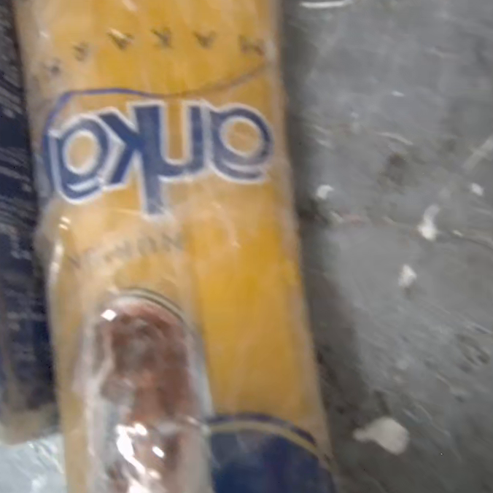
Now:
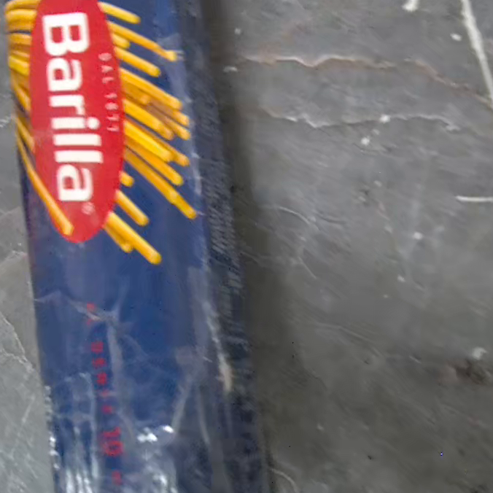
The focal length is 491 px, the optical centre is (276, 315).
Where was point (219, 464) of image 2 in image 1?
out of view
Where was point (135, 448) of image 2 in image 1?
out of view
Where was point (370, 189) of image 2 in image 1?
out of view
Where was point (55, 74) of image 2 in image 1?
out of view
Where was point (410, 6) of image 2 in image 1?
out of view
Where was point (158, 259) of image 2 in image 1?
out of view
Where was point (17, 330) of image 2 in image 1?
out of view
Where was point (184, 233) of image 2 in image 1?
out of view
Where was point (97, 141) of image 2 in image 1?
out of view
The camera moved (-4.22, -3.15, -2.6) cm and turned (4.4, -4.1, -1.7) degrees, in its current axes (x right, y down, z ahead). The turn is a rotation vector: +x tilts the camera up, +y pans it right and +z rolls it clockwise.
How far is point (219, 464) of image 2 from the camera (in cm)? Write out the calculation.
Same point in image 1: out of view, so can't triangulate
Estimated depth ≈ 13.0 cm
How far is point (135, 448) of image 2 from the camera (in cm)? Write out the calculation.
Same point in image 1: out of view, so can't triangulate
Estimated depth ≈ 13.2 cm
